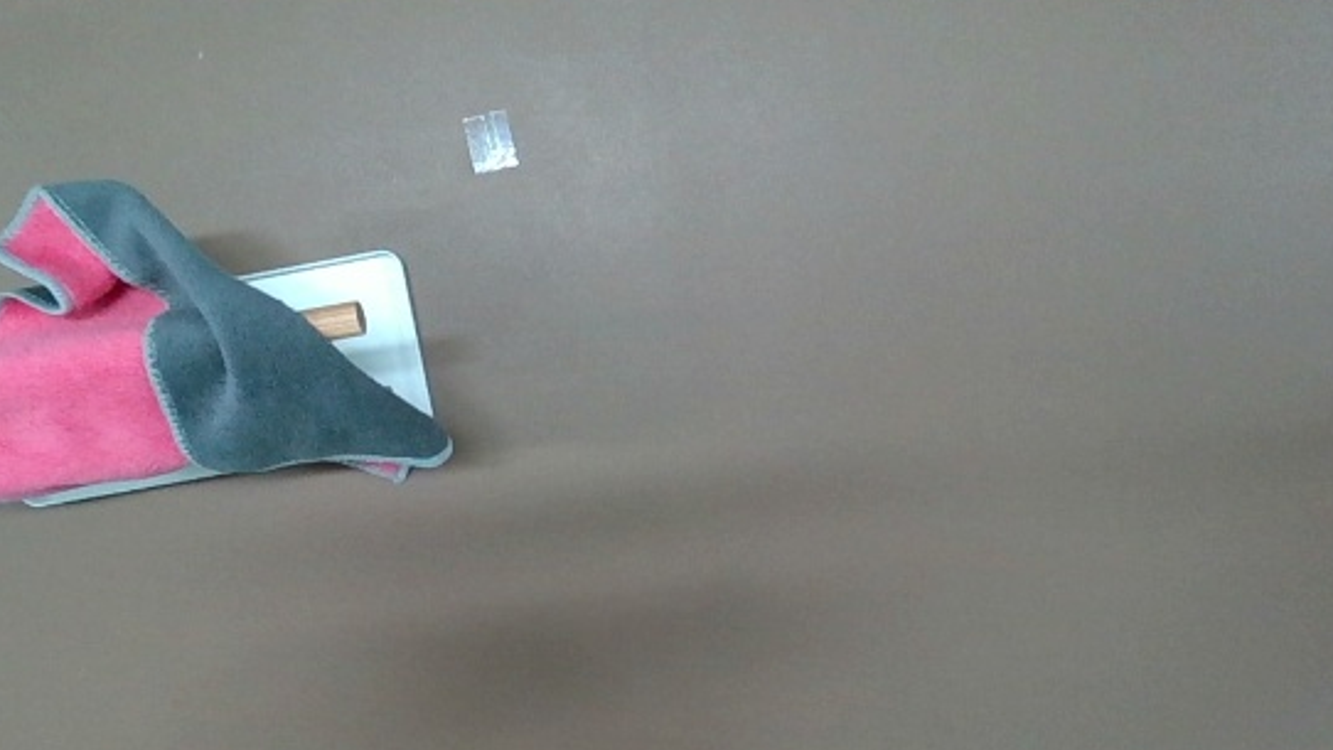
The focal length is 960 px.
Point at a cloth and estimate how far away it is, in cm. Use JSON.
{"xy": [138, 362], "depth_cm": 39.2}
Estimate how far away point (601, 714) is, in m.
0.57
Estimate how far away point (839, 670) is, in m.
0.56
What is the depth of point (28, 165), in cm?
51.8
